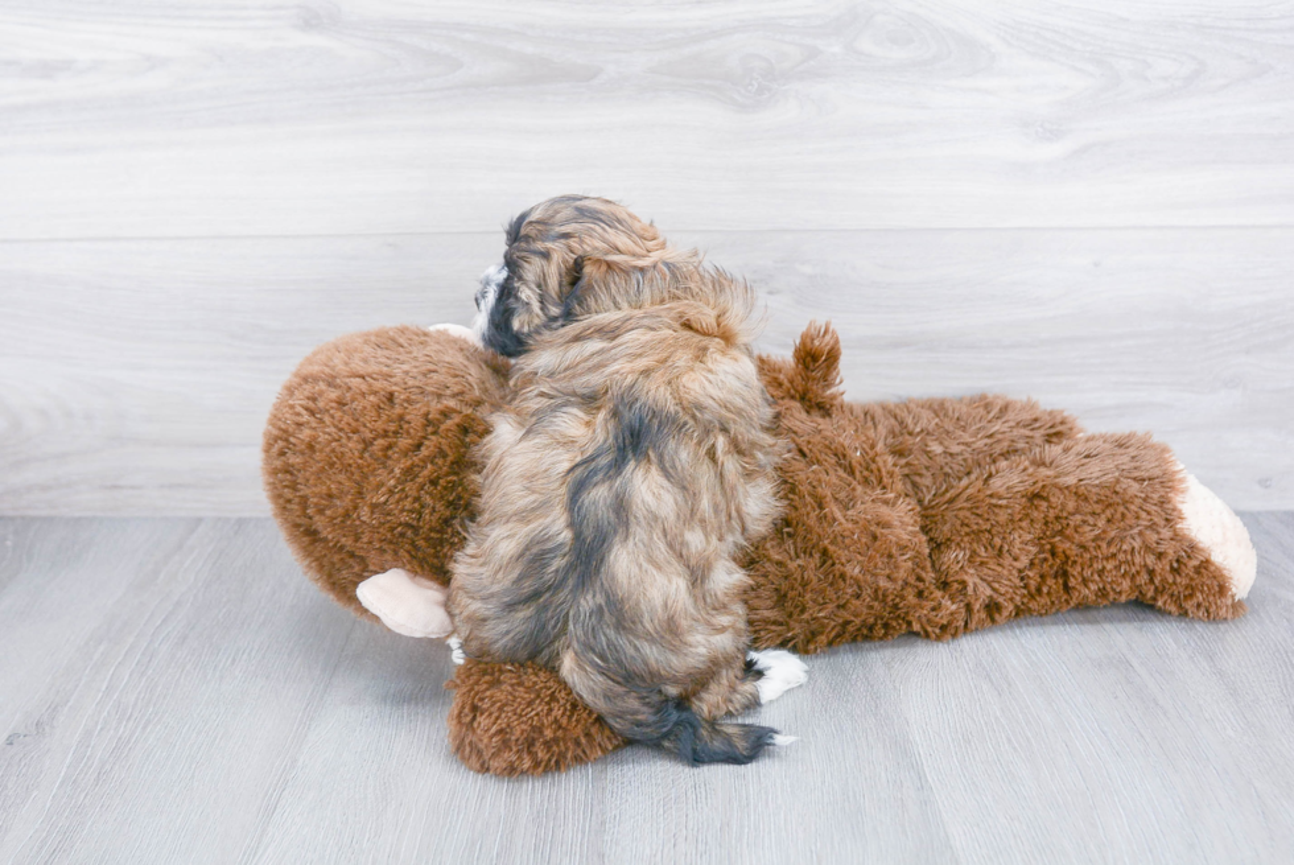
### Is the camera closer to the puppy at (623, 481) than to the spot at (778, 215)?
yes

### Tell me the distance between the brown plush toy at (827, 555) and the puppy at (623, 481). (in centimetres)
13.5

### How far off is the spot at (545, 514) from whoever took this picture (centimetres)?
58.0

### distance from camera to the spot at (708, 457) (centimetres)?
59.7

### What's the range from the camera to the brown plush toy (centimetres)?
65.2

### I'd like the distance from the camera to the spot at (510, 594). (in centimetres)
58.6

